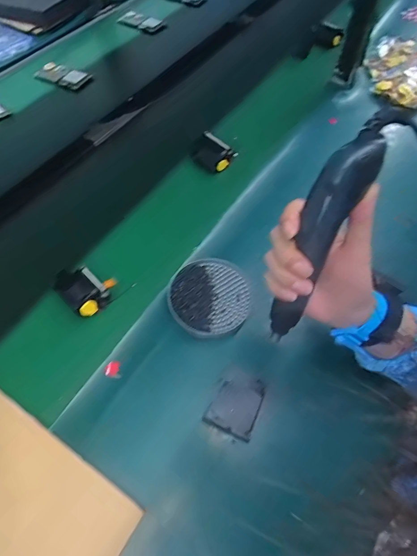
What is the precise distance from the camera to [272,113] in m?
1.085

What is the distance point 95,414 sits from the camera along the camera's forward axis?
42.6 centimetres

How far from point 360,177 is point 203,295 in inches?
10.29

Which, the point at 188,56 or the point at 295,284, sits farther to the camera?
the point at 188,56

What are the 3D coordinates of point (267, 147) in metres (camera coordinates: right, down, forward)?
(0.205, -0.453, 1.216)

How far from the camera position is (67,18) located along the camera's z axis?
0.916 metres

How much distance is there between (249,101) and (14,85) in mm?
698

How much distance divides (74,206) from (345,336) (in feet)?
1.819

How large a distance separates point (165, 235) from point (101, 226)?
0.447ft

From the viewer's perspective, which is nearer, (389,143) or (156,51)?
(389,143)

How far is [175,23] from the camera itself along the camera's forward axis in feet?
3.926

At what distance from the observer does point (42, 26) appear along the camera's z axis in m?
0.883

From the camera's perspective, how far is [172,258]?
670mm

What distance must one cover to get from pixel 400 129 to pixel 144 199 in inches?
17.71

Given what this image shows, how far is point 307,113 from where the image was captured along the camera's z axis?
937 millimetres

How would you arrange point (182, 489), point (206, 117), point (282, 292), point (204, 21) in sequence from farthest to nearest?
1. point (206, 117)
2. point (204, 21)
3. point (182, 489)
4. point (282, 292)

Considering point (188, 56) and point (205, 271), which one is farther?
point (188, 56)

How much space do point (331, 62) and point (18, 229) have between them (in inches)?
29.31

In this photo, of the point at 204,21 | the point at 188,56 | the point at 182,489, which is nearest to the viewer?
the point at 182,489

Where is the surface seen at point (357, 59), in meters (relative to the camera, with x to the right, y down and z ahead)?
(0.344, -0.504, 0.806)

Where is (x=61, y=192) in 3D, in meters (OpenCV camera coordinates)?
(-0.286, -0.166, 0.680)

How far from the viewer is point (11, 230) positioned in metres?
0.697

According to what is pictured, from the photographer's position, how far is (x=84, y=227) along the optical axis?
0.689 meters
